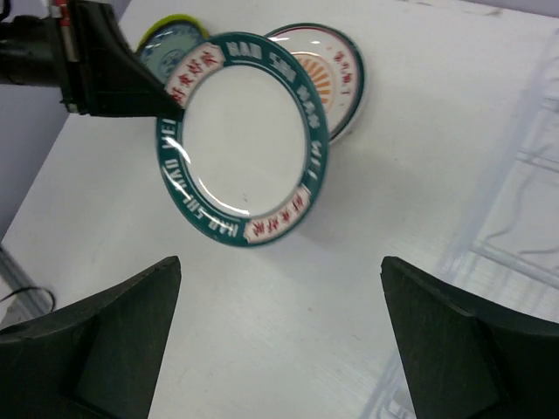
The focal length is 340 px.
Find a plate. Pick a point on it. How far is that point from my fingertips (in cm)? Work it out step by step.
Where the fingertips would meet: at (279, 265), depth ≈ 14.9 cm
Plate: at (241, 140), depth ≈ 34.6 cm
Ahead = object depth - fingertip depth = 34.6 - 14.9 = 19.7 cm
Right of the fingertips ≈ -4.1 cm
Down from the fingertips ≈ -9.5 cm
Total distance = √(ahead² + right² + down²) = √(19.7² + (-4.1)² + (-9.5)²) = 22.3 cm
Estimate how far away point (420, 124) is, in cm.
41.1
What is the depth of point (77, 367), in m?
0.07
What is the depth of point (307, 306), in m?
0.42
